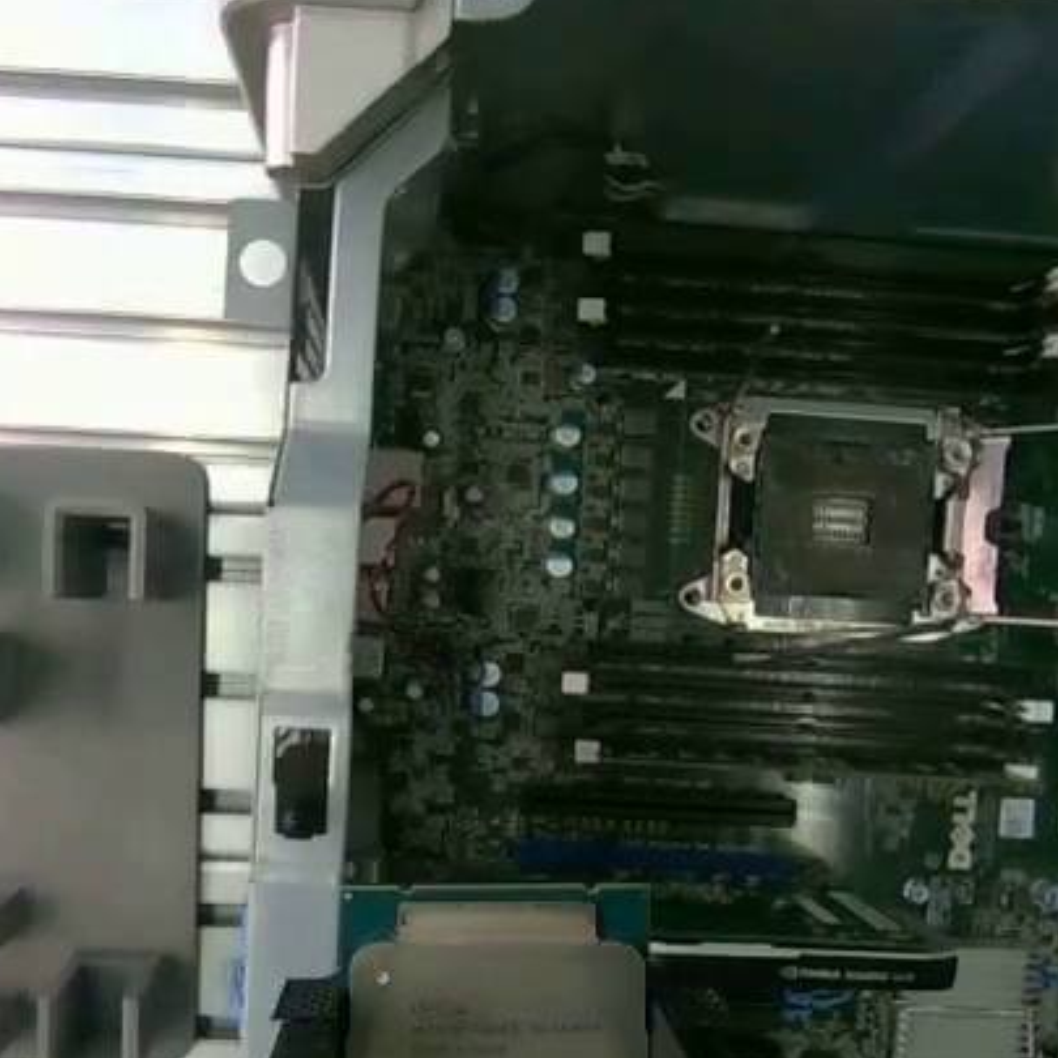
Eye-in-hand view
What does the cpu socket at (839, 495) measure across, in m? Return JSON.

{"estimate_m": 0.080}

